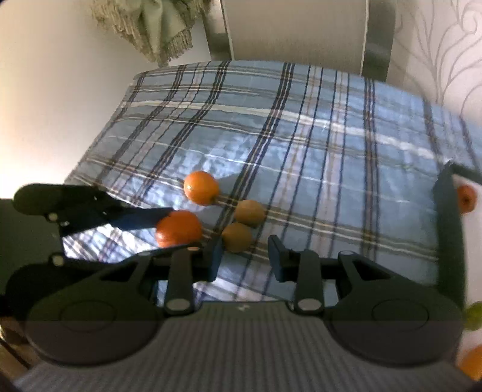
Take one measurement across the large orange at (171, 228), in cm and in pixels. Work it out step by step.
True span ≈ 3.9 cm
Endpoints: (155, 231), (202, 224)
Span in the image = √((202 - 155)² + (231 - 224)²) = 48 px
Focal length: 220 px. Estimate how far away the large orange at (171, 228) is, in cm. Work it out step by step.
Distance from the camera = focal length × true span / span in the image = 220 × 3.9 / 48 = 17.9 cm
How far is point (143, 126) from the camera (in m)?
0.316
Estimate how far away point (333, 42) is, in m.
0.344
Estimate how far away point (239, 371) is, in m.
0.034
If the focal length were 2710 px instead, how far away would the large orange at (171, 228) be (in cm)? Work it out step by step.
Distance from the camera = focal length × true span / span in the image = 2710 × 3.9 / 48 = 220.2 cm
